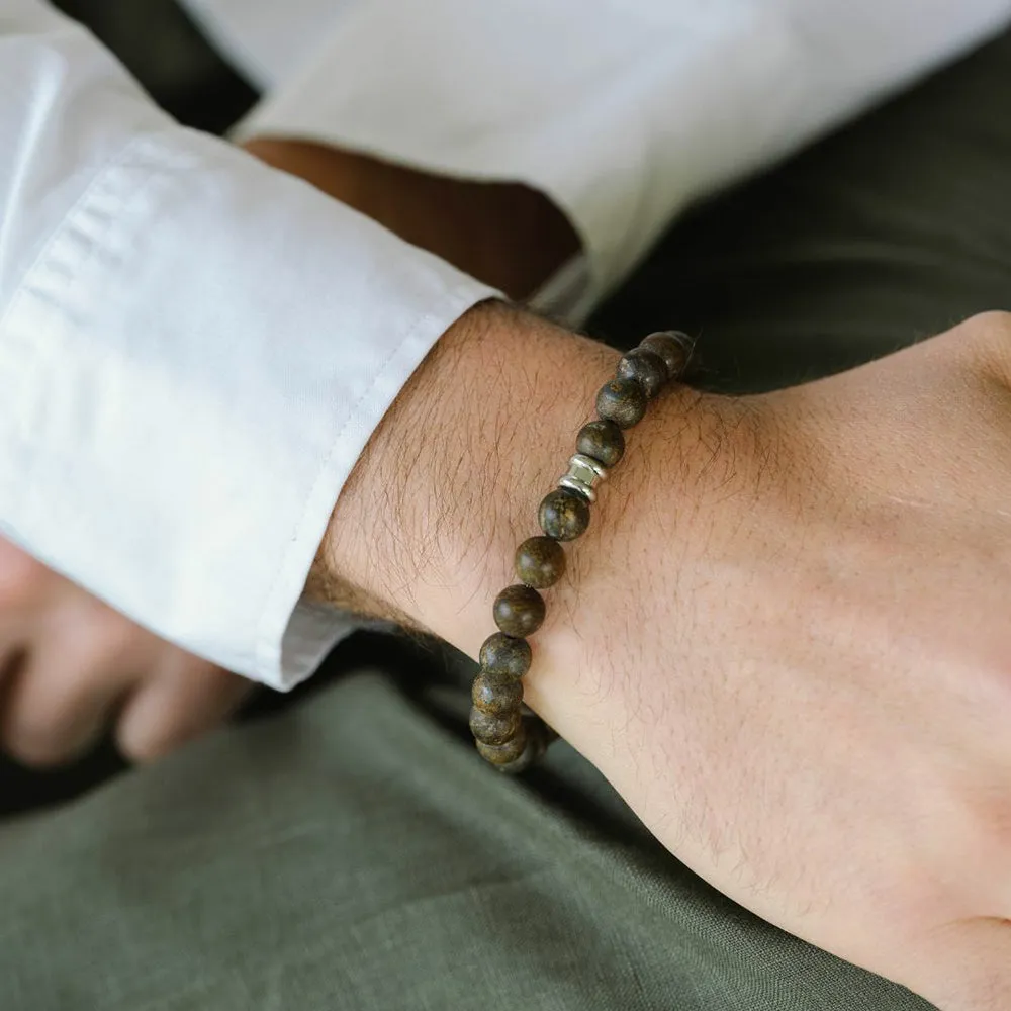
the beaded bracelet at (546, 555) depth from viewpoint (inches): 10
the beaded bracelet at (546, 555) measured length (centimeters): 7
